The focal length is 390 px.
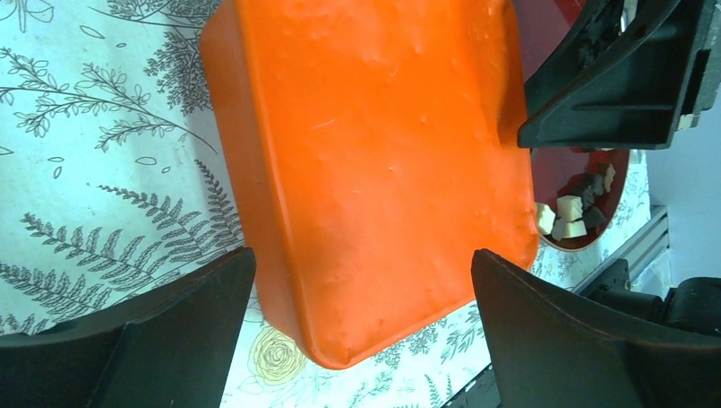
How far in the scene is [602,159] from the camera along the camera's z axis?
473 mm

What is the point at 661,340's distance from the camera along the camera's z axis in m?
0.063

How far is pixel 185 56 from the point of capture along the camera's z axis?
7.65 inches

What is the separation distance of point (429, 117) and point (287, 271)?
113mm

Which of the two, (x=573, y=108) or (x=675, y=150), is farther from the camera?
(x=675, y=150)

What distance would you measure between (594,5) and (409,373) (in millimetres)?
283

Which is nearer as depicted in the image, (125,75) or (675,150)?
(125,75)

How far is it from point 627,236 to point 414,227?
50.0 cm

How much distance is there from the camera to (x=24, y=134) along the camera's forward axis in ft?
0.520

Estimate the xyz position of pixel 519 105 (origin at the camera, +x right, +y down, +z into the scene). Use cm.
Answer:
(10.7, -6.7, 25.7)

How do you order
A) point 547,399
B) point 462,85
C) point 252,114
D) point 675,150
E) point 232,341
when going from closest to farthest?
1. point 547,399
2. point 232,341
3. point 252,114
4. point 462,85
5. point 675,150

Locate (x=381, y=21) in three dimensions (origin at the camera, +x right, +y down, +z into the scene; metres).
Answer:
(0.011, -0.091, 0.191)

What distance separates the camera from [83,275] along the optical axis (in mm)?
170

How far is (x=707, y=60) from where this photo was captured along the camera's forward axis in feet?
0.642

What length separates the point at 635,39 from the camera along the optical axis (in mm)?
196

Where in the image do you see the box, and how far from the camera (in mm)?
(372,150), 190 mm

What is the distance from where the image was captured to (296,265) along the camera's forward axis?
0.539 ft

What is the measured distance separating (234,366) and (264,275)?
0.059m
